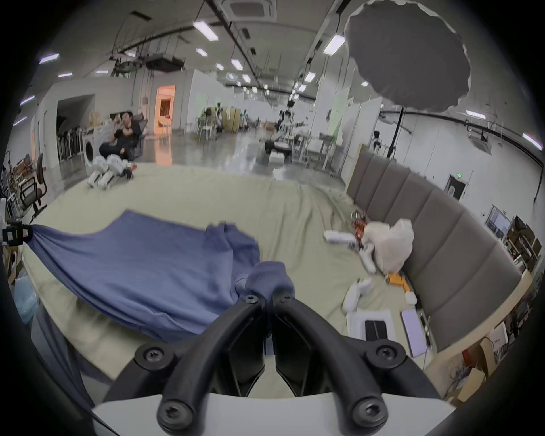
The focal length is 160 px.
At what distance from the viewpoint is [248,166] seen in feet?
9.46

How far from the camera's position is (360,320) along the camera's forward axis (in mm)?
323

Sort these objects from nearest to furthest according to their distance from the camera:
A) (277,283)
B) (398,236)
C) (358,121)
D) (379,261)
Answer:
(277,283) < (398,236) < (379,261) < (358,121)

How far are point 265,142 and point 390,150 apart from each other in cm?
331.3

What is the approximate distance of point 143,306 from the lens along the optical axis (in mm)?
243

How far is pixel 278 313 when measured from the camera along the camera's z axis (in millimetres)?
77

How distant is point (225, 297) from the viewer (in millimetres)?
332

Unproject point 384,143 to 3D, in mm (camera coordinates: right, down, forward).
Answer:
(4998, -3347, 5574)

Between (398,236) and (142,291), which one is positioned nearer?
(142,291)

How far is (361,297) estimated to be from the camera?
1.272 feet

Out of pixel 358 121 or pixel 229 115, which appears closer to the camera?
pixel 358 121

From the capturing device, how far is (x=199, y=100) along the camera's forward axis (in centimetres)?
494.7

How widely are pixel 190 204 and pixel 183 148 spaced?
4.05 m

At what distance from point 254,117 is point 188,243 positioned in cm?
674.5

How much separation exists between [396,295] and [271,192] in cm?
74.7

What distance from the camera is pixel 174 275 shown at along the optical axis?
1.129 feet

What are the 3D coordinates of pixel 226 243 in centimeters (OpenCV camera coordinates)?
(-13.9, 7.6, 46.5)

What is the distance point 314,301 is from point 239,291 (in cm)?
19.0

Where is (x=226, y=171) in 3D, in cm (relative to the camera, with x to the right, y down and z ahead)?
(-30.5, -31.0, 101.9)

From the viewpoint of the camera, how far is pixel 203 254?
42.4 cm

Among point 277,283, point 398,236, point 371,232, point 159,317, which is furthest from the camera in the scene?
point 371,232

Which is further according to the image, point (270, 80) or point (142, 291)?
point (270, 80)

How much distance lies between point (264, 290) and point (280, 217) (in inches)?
22.36
